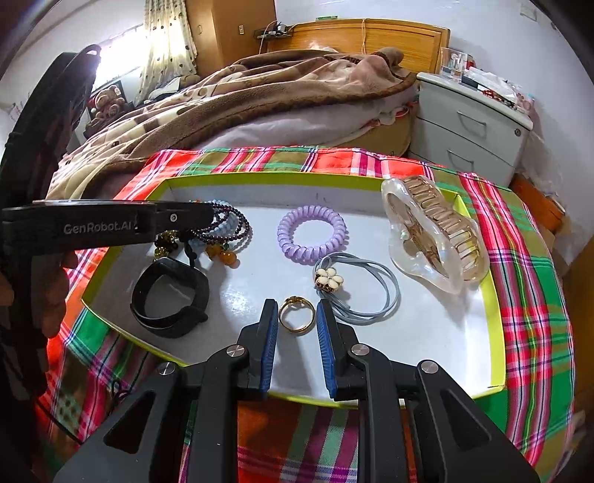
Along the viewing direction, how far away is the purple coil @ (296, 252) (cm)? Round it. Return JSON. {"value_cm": 16}
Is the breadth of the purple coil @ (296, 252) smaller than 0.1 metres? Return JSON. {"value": true}
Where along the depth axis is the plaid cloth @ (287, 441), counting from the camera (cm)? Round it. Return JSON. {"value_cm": 9}
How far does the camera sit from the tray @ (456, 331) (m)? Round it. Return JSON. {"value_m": 0.11}
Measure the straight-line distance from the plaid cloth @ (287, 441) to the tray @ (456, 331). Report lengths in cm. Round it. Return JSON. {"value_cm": 12}
